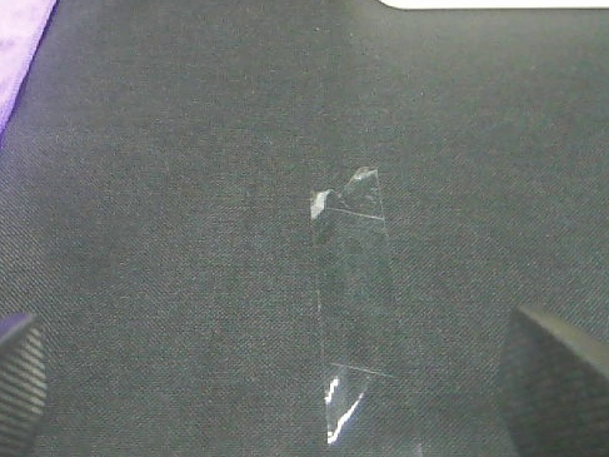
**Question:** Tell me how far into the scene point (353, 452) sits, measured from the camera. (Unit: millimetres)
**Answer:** 319

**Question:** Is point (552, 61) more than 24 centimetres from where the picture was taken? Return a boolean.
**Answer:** true

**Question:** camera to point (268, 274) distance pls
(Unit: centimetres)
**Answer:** 36.2

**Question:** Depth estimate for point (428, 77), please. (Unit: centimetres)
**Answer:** 44.4

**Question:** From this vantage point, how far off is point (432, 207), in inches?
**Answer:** 15.4

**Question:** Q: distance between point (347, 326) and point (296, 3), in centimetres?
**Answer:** 26.2

